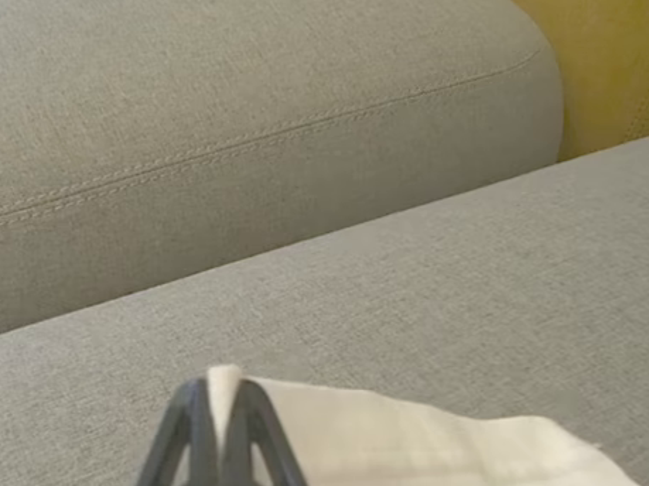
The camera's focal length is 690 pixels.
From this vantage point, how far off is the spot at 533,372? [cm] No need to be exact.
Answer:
That's 26 centimeters.
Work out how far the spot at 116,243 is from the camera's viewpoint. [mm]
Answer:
The spot at 116,243 sits about 390 millimeters away.
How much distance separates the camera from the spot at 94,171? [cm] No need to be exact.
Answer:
About 39 centimeters from the camera.
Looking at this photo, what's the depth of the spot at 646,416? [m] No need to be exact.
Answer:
Its depth is about 0.25 meters.
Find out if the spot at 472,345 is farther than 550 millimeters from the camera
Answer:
no
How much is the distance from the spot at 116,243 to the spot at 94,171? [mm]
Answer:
Roughly 42 millimeters.
